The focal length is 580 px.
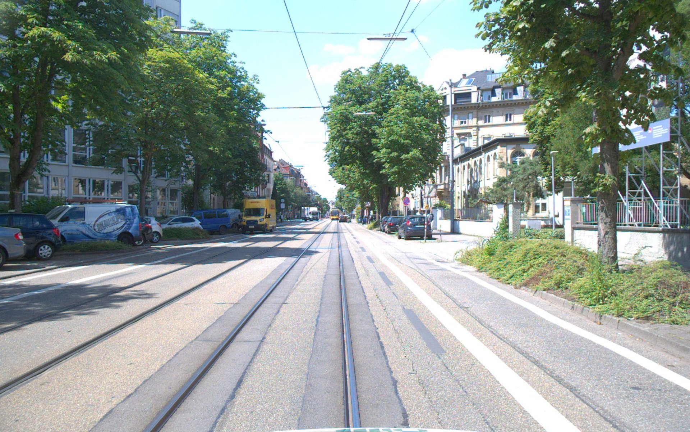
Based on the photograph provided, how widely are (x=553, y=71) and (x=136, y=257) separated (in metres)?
15.9

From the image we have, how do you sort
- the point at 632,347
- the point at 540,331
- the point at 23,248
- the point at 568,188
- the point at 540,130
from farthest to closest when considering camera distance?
the point at 568,188 > the point at 540,130 > the point at 23,248 > the point at 540,331 > the point at 632,347

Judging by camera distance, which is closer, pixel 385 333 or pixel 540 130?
pixel 385 333

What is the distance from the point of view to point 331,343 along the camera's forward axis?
684 cm

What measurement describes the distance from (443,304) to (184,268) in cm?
894

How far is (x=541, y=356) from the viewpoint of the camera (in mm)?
6378

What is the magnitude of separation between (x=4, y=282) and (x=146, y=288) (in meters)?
4.33

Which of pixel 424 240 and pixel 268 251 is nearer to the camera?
pixel 268 251

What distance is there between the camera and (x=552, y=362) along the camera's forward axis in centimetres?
611

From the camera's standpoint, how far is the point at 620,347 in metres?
6.94

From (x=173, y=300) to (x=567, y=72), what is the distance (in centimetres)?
832

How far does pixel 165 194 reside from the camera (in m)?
61.1

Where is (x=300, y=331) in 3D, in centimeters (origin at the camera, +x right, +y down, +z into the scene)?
(-64, 145, 744)

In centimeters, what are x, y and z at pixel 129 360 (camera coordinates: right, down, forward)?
(-229, 146, 600)

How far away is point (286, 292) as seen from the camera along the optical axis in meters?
11.2

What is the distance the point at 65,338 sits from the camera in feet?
23.7

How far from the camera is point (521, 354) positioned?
6.49 metres

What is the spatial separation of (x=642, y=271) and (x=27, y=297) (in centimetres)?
1093

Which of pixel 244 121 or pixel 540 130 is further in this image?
pixel 244 121

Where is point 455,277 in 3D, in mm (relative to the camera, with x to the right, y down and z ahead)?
(2581, 1512, 14310)

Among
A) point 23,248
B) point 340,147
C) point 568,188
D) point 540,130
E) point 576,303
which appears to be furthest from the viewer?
point 340,147

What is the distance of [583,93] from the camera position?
10.6 m

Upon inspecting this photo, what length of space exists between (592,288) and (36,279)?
1258cm
